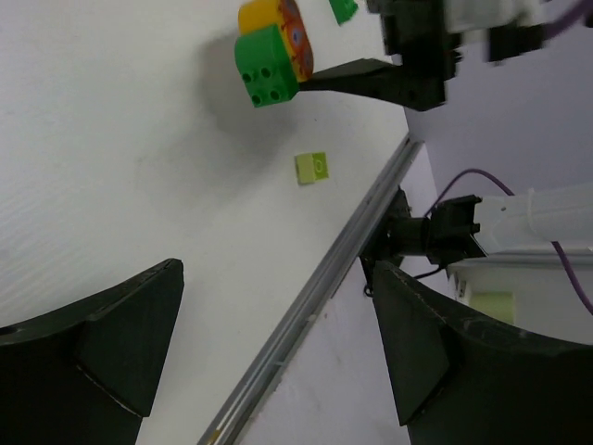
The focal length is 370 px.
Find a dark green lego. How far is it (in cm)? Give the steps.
Pixel: (262, 59)
Edges: (242, 76), (289, 59)
Size in the image = √((289 − 242)² + (76 − 59)²) = 50 px
Real size ≈ 3.5 cm
Distance = focal length × real size / size in the image = 370 × 3.5 / 50 = 25.9 cm
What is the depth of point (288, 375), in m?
0.381
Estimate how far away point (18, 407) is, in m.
0.063
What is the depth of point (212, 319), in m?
0.308
